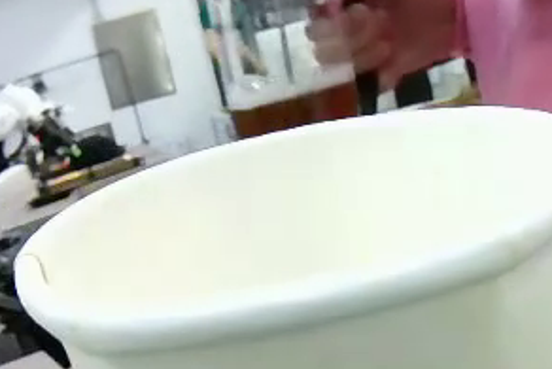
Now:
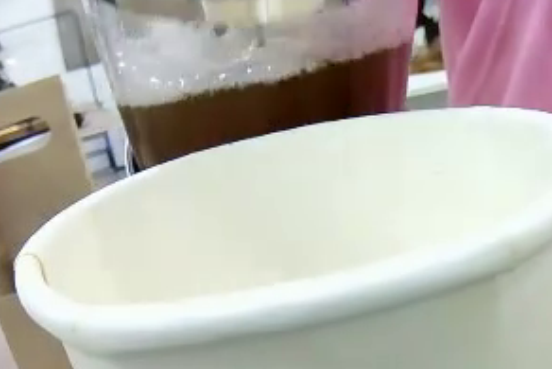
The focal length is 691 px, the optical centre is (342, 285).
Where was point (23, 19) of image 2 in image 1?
[66, 59]
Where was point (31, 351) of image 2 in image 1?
out of view
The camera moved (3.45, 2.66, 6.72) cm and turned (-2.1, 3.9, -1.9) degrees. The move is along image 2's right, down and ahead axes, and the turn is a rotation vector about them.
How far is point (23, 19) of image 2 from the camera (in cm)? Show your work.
Match in image 1: (66, 59)
Lens distortion: too large to triangulate
Depth by eye ≈ 526.6 cm
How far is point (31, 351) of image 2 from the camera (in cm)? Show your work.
Match in image 1: out of view, so can't triangulate
Depth by eye ≈ 45.1 cm
